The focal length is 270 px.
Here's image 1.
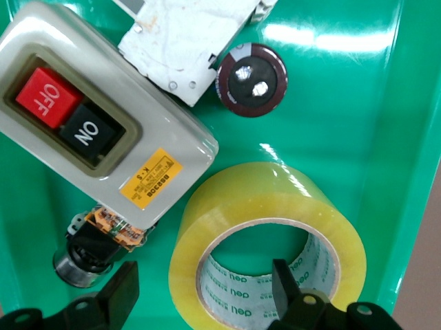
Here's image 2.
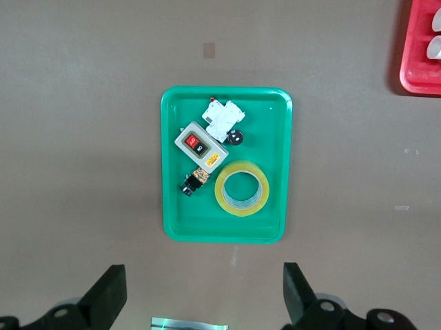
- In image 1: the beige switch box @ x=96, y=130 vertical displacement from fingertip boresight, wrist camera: Up: 8 centimetres.
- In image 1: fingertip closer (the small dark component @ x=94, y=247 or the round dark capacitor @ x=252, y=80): The small dark component.
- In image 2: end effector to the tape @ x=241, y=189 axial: 43 centimetres.
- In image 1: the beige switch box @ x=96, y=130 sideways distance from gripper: Left: 4 centimetres.
